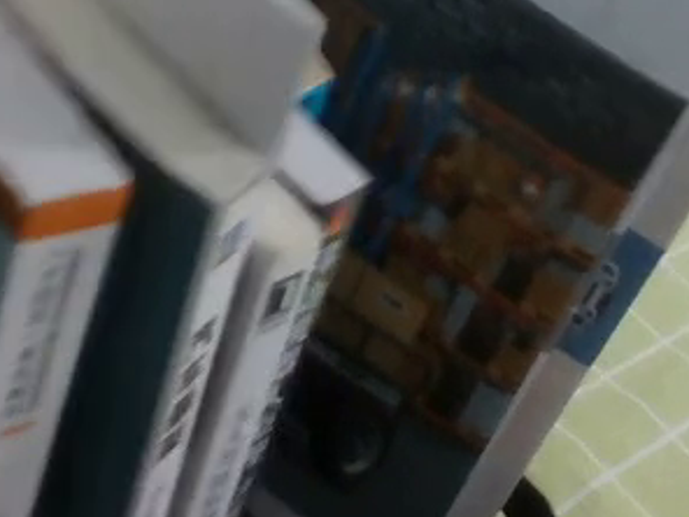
Q1. Which has the lower depth value, the surface at (499, 59) or the surface at (457, 494)?
A1. The surface at (499, 59).

Q2. Check whether the distance from the camera to the book at pixel (487, 210) exceeds 0.7 m.
A2. No.

Q3. Check whether the distance from the camera to the surface at (492, 78) exceeds 0.16 m.
A3. Yes.

Q4. distance from camera to the surface at (659, 175)? Answer in m.
A4. 0.348 m.

Q5. Is the surface at (387, 425) nearer the camera than the surface at (669, 171), or is it the reverse?
A5. The surface at (669, 171).

Q6. What's the z-distance of the surface at (261, 511) from the camera? Answer in m.
A6. 0.458 m.

Q7. Next, the distance between the book at pixel (487, 210) and the surface at (261, 511). Answer in m.
A7. 0.140 m.

